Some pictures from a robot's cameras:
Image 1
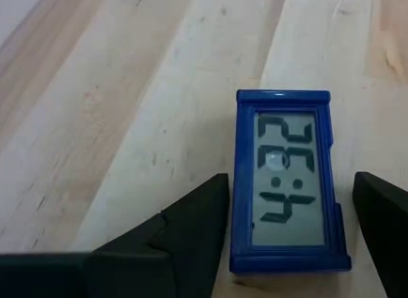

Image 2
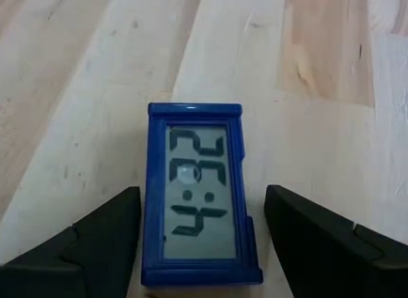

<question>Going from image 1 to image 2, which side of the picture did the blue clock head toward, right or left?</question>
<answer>Left</answer>
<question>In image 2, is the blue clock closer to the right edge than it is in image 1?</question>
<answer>No</answer>
